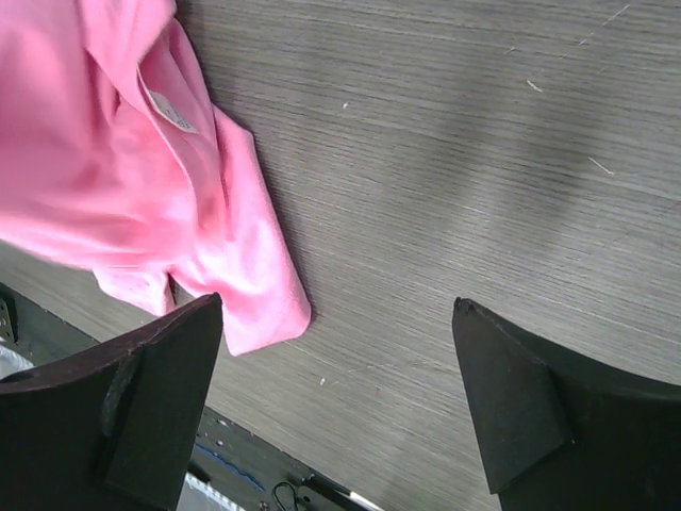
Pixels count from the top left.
[INFO] lens-to-point at (x=82, y=67) distance: 9.6 inches
[INFO] distance to the point at (x=298, y=458) minus distance to the point at (x=407, y=338): 3.5 inches
[INFO] distant one of the point at (x=299, y=287), the point at (x=288, y=88): the point at (x=299, y=287)
[INFO] camera-to-point at (x=250, y=285) distance: 11.2 inches
